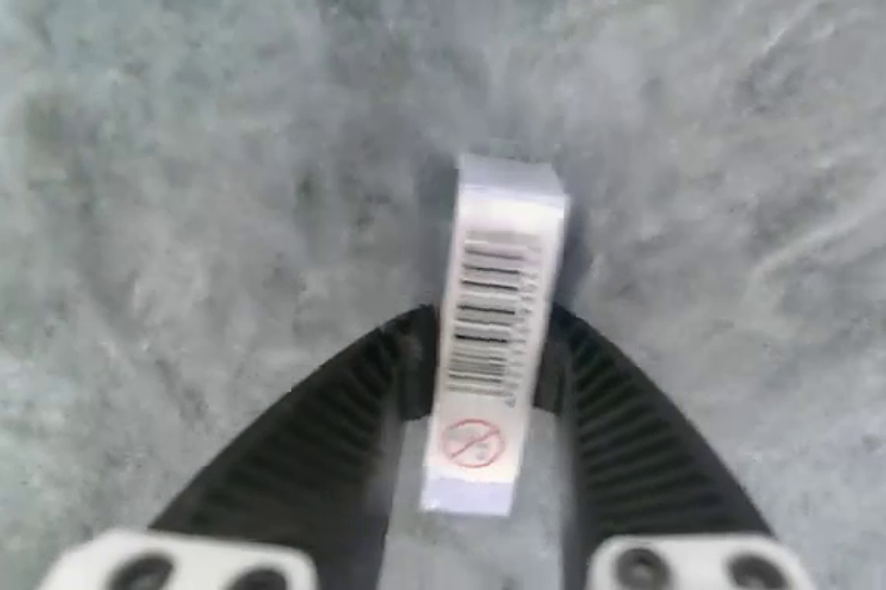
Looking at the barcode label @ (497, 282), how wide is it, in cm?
1.1 cm.
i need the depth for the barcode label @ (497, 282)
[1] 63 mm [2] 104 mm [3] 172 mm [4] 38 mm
2
